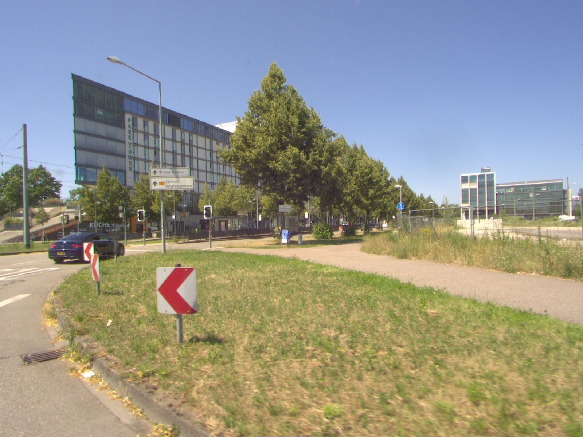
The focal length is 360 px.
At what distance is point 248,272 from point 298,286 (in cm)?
322

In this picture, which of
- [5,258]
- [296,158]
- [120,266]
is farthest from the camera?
[296,158]

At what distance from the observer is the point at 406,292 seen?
7.28m

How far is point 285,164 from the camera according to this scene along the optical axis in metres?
25.6

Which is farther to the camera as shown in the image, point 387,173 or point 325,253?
point 387,173

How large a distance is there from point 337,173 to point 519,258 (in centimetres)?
3063

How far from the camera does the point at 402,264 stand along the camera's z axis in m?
12.9

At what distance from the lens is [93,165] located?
220 ft

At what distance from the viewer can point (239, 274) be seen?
10603 mm

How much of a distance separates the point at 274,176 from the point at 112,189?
35490 mm

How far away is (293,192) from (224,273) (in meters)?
16.3

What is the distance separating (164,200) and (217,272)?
41.4 metres

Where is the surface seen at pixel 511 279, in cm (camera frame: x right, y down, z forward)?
(549, 147, 910)

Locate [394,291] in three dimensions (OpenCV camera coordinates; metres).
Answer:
(2.12, 1.45, 7.42)

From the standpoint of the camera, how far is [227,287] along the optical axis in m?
8.27

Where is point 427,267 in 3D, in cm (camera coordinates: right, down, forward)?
(449, 155, 1193)

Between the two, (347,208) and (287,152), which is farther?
(347,208)

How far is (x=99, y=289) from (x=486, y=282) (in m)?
8.86

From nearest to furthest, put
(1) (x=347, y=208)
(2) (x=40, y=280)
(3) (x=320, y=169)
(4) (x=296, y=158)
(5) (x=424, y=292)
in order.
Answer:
1. (5) (x=424, y=292)
2. (2) (x=40, y=280)
3. (4) (x=296, y=158)
4. (3) (x=320, y=169)
5. (1) (x=347, y=208)

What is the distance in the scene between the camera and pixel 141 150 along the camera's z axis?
77.0 meters

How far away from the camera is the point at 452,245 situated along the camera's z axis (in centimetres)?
1317

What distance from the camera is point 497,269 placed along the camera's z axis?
34.5ft

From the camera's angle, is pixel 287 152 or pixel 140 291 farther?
pixel 287 152
